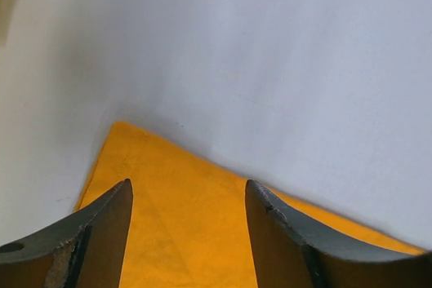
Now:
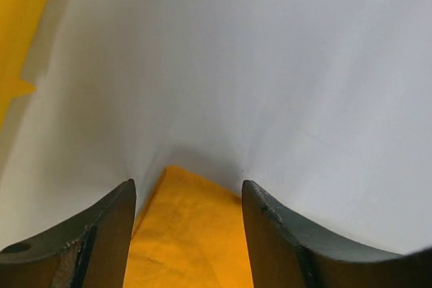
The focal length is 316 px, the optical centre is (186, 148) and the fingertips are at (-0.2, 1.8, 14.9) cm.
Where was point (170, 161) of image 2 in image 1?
[117, 117]
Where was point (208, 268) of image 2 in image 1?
[158, 218]
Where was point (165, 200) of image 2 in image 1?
[113, 152]
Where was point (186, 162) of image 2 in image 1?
[131, 117]
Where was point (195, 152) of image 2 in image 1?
[139, 109]
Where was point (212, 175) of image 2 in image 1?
[153, 127]
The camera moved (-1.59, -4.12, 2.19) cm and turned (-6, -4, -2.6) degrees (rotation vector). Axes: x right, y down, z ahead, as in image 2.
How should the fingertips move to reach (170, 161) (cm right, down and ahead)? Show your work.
In image 1: (117, 117)
Lens distortion: small
With the camera's turn undone = (117, 117) rotated by (6, 4, 2.6) degrees = (141, 81)
Parallax in y = 81 - 161 = -80 px
Pixels from centre = 81 - 148 = -67 px
Depth = (focal length * move down - pixels from centre * move ahead) / parallax = (316 * (-4.12) - (-67) * 2.19) / (-80) = (-1301.92 - (-146.73)) / (-80) = -1155.19 / (-80) = 14.4 cm
Right of the camera = (x - centre x) * depth / focal length = (170 - 186) * 14.4 / 316 = -0.7 cm
Down from the camera = (y - centre y) * depth / focal length = (161 - 148) * 14.4 / 316 = 0.6 cm
From the fingertips = (right, down, depth) - fingertips = (-0.7, 0.6, 14.4) - (-0.2, 1.8, 14.9) = (-0.5, -1.2, -0.5) cm
Between the fingers? maybe
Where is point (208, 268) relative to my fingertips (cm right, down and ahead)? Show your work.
In image 1: (158, 218)
Lens distortion: small
With the camera's turn undone = (158, 218) rotated by (6, 4, 2.6) degrees = (178, 183)
Parallax in y = 183 - 268 = -85 px
Pixels from centre = 183 - 148 = 35 px
Depth = (focal length * move down - pixels from centre * move ahead) / parallax = (316 * (-4.12) - 35 * 2.19) / (-85) = (-1301.92 - 76.65) / (-85) = -1378.57 / (-85) = 16.2 cm
Right of the camera = (x - centre x) * depth / focal length = (208 - 186) * 16.2 / 316 = 1.1 cm
Down from the camera = (y - centre y) * depth / focal length = (268 - 148) * 16.2 / 316 = 6.2 cm
From the fingertips = (right, down, depth) - fingertips = (1.1, 6.2, 16.2) - (-0.2, 1.8, 14.9) = (1.3, 4.4, 1.3) cm
Between the fingers? no
